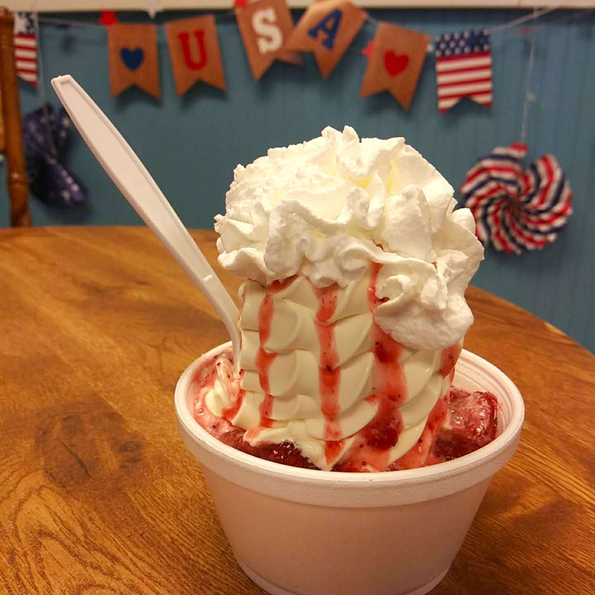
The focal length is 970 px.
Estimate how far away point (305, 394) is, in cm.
31.6
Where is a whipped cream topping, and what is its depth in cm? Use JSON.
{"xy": [357, 228], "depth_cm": 31.0}
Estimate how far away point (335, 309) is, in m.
0.306
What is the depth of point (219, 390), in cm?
33.7
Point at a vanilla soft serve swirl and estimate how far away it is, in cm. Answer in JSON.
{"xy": [340, 253], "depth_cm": 30.1}
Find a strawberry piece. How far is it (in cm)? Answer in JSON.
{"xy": [466, 425], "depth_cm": 32.6}
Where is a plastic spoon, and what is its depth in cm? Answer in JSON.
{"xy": [144, 196], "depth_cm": 33.1}
